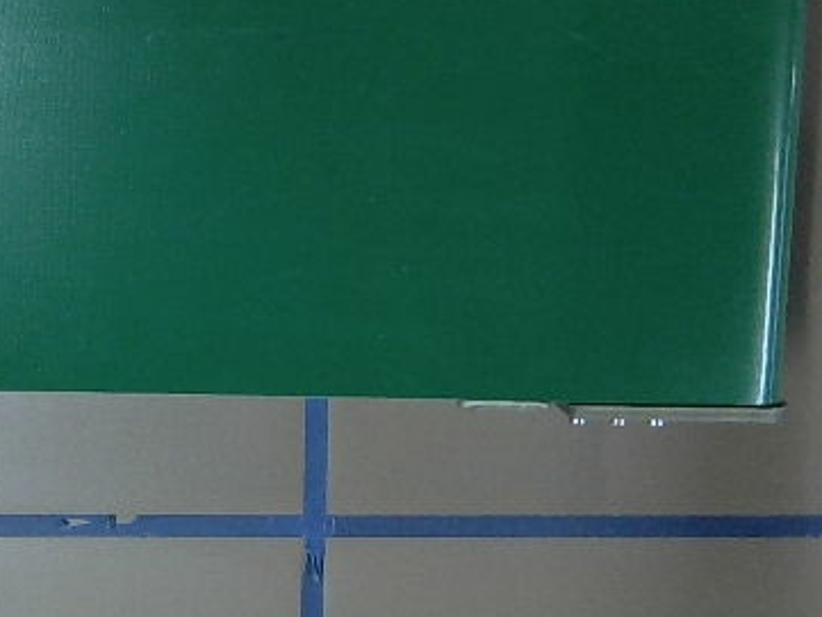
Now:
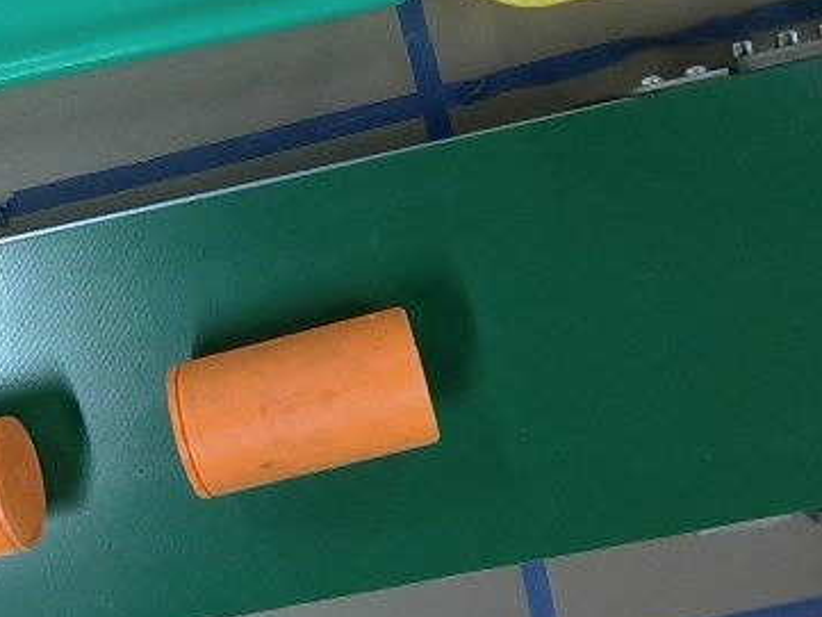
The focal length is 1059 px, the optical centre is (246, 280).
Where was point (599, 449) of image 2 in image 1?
[390, 304]
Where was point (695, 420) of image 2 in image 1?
[481, 295]
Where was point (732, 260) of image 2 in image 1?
[546, 153]
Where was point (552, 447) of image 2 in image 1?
[347, 293]
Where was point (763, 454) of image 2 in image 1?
[535, 340]
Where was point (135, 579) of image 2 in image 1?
out of view
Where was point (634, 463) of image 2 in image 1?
[418, 323]
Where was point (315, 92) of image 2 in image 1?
out of view
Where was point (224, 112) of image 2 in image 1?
out of view
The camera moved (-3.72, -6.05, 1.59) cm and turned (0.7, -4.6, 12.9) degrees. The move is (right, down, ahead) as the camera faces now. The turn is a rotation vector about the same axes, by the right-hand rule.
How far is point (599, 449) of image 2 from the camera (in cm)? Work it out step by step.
Same point in image 1: (390, 304)
Lens distortion: small
With the camera's turn undone = (390, 304) rotated by (-0.7, 4.6, -12.9) degrees = (480, 274)
Shift in y = 274 − 449 = -175 px
Pixels from centre = 274 − 280 = -6 px
Depth = (focal length × move down − pixels from centre × move ahead) ÷ shift = (1059 × (-6.05) − (-6) × 1.59) ÷ (-175) = (-6406.95 − (-9.54)) ÷ (-175) = -6397.41 ÷ (-175) = 36.6 cm
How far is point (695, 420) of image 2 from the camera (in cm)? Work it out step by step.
Same point in image 1: (481, 295)
Lens distortion: small
With the camera's turn undone = (481, 295) rotated by (-0.7, 4.6, -12.9) degrees = (570, 245)
Shift in y = 245 − 420 = -175 px
Pixels from centre = 245 − 280 = -35 px
Depth = (focal length × move down − pixels from centre × move ahead) ÷ shift = (1059 × (-6.05) − (-35) × 1.59) ÷ (-175) = (-6406.95 − (-55.65)) ÷ (-175) = -6351.3 ÷ (-175) = 36.3 cm
